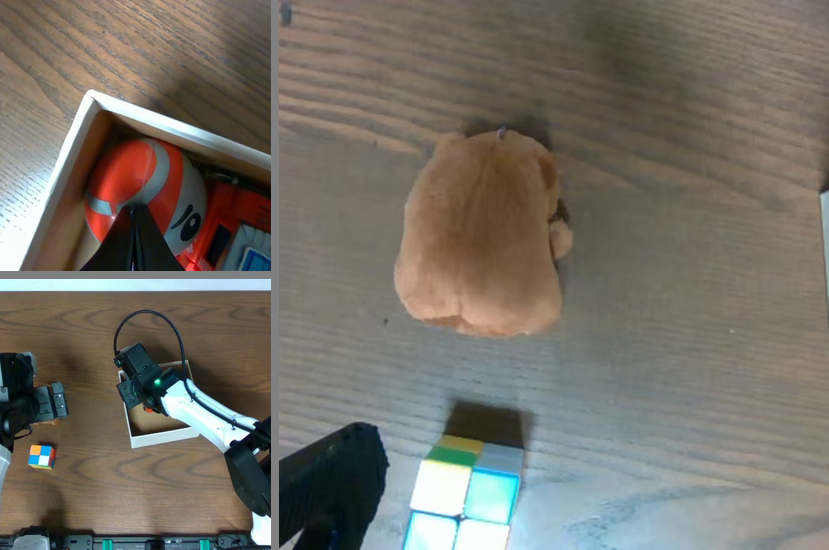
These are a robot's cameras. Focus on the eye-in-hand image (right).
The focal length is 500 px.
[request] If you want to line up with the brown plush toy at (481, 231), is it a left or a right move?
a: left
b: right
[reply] a
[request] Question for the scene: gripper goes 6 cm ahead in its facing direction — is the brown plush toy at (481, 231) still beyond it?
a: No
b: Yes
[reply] b
